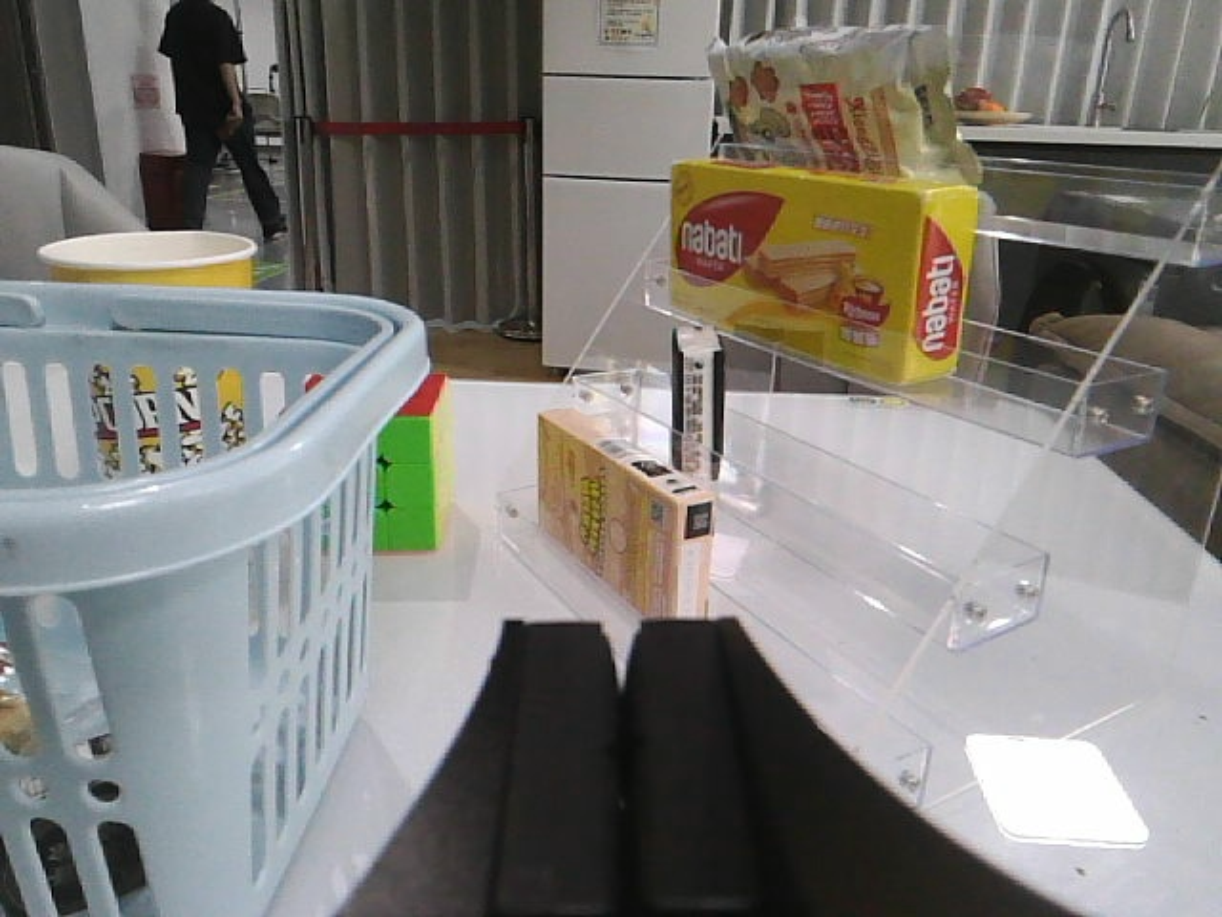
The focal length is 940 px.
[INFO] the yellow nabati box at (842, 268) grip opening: 9 cm
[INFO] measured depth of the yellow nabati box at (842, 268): 46 cm
